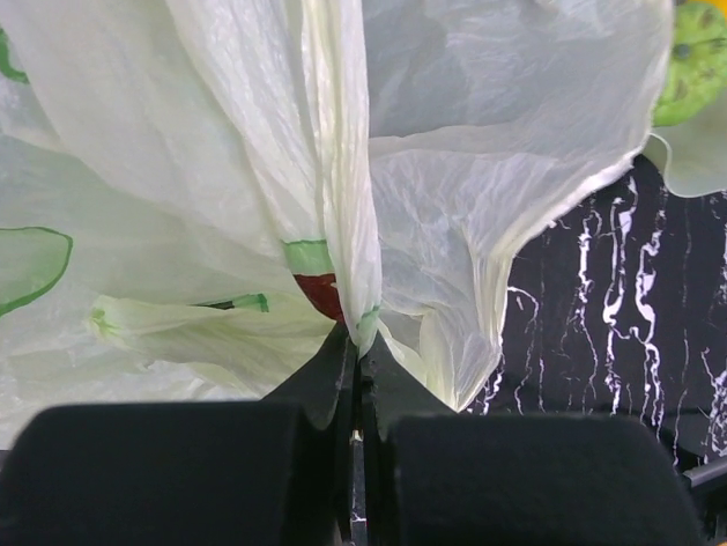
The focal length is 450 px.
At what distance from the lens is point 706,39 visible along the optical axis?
0.909ft

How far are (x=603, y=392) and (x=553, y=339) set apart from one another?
0.08m

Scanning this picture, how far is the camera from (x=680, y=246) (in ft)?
1.31

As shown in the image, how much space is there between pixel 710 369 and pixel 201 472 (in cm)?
54.5

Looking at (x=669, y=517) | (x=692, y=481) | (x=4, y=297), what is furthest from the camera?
(x=692, y=481)

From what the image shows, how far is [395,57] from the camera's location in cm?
25.9

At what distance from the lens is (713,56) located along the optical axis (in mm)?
278

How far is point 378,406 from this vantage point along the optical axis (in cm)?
8.2

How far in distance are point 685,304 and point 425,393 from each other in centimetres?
43.0

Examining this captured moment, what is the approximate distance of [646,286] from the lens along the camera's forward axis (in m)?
0.39

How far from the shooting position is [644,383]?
40.0cm

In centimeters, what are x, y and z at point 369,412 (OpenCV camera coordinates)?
(0.1, 2.5, 8.2)

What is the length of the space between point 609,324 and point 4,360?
408mm

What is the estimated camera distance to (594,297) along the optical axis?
14.31 inches

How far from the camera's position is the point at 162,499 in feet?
0.10

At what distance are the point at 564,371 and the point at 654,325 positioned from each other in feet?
0.36

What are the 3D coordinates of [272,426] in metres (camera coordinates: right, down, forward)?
(-0.007, 0.012, 0.034)

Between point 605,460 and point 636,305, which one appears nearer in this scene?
point 605,460

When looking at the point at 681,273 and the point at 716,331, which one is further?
the point at 716,331

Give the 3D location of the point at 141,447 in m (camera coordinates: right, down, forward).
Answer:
(-0.016, 0.013, 0.033)

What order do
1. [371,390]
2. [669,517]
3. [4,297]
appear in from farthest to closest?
[4,297], [371,390], [669,517]

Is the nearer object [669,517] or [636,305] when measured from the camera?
[669,517]

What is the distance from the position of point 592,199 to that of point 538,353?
0.13 meters
